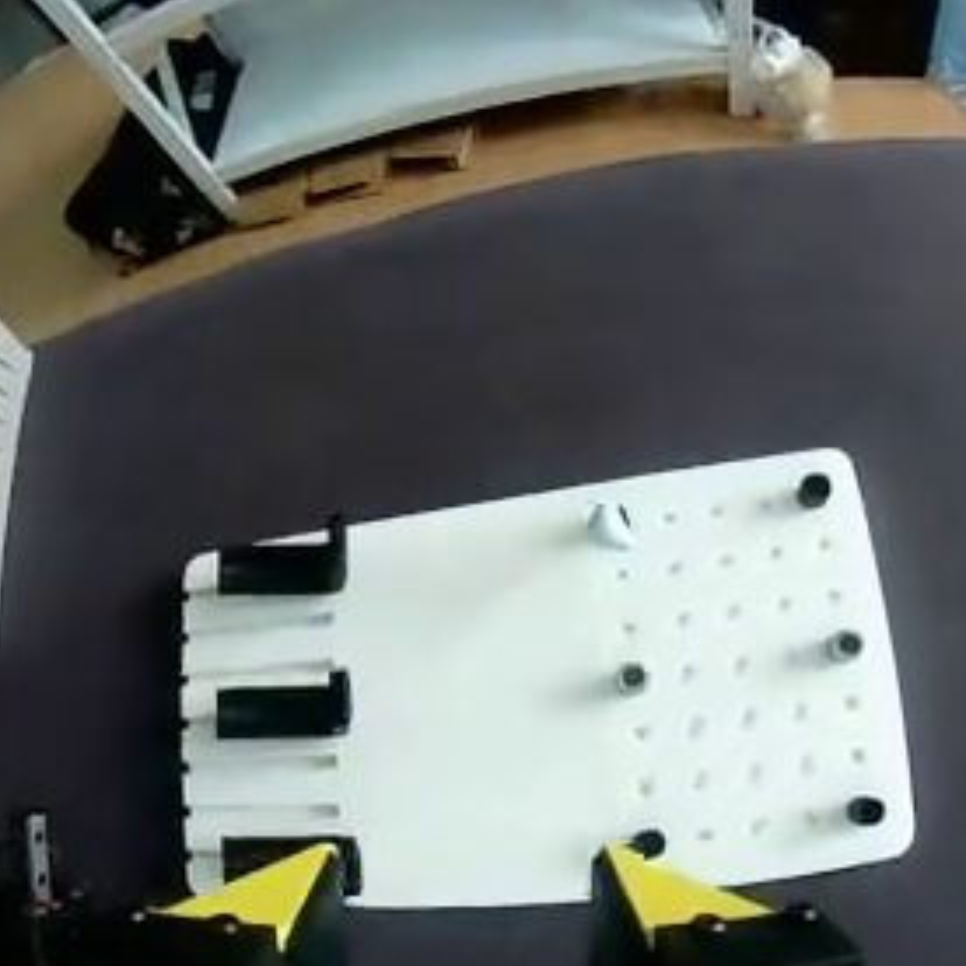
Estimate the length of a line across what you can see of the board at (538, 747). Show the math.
Physical span ≈ 15.9 cm
Edges: (506, 497), (559, 900)
Apparent span = √((559 − 506)² + (900 − 497)²) = 406 px
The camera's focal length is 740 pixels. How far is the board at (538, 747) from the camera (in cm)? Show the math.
Depth = focal length × physical span ÷ apparent span = 740 × 15.9 ÷ 406 = 29.0 cm
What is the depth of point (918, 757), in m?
0.240
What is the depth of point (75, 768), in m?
0.335
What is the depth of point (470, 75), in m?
1.210
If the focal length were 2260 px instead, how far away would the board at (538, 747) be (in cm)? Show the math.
Depth = focal length × physical span ÷ apparent span = 2260 × 15.9 ÷ 406 = 88.5 cm
